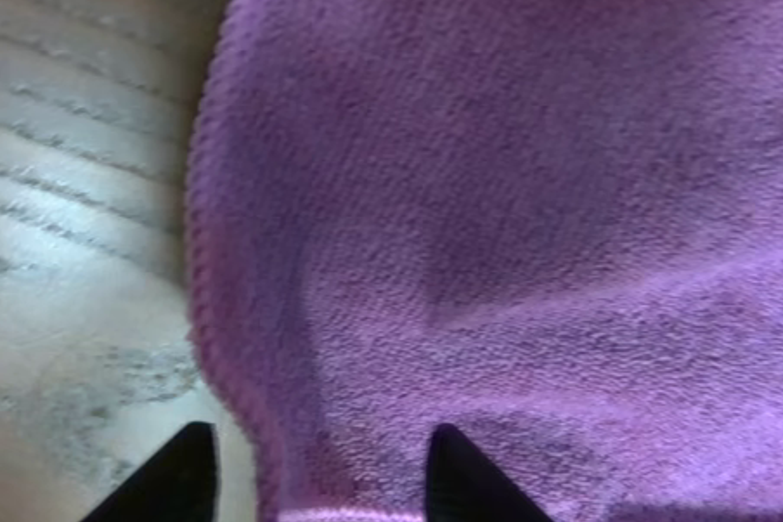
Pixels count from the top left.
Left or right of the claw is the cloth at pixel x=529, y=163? Right, that's it.
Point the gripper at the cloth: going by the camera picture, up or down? It's up.
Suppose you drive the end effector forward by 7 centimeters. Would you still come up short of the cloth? No
